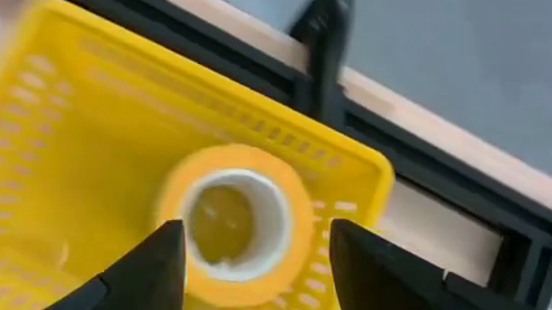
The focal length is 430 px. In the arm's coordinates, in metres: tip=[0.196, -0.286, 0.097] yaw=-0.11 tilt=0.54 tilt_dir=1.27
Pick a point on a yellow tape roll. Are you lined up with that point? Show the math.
Yellow tape roll: at (232, 224)
Spot straight below the gripper: (225, 243)
Gap right in the picture ≈ 0.003 m
Gap up in the picture ≈ 0.008 m
Picture right, in the arm's axes = (cos(yaw), sin(yaw)) = (cos(-0.11), sin(-0.11)) = (0.994, -0.110)
Picture up, in the arm's axes = (-sin(yaw), cos(yaw)) = (0.110, 0.994)
Move = gap right × picture right + gap up × picture up = 0.003 × (0.994, -0.110) + 0.008 × (0.110, 0.994) = (0.004, 0.008) m
New position = tip + move = (0.196, -0.286) + (0.004, 0.008) = (0.200, -0.278) m
Distance to move = √(0.004² + 0.008²) = 0.009 m
Lined up (within 0.02 m)? 0.009 < 0.02, so yes
